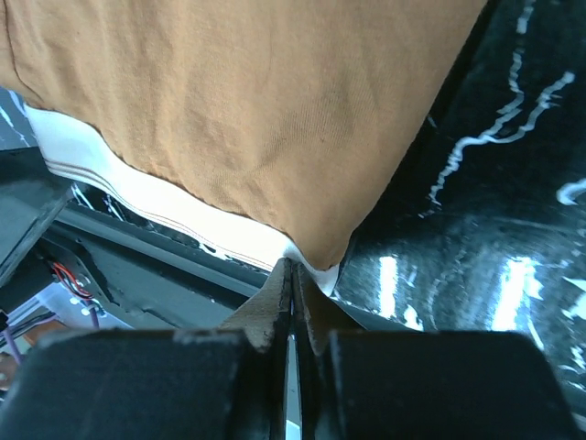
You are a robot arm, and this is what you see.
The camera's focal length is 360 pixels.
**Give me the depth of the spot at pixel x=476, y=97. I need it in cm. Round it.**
About 8 cm.

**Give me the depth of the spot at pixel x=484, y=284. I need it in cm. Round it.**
About 11 cm.

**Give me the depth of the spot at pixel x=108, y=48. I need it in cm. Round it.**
About 13 cm.

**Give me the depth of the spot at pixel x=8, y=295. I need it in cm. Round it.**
About 33 cm.

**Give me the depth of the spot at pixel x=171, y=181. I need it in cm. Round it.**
About 16 cm.

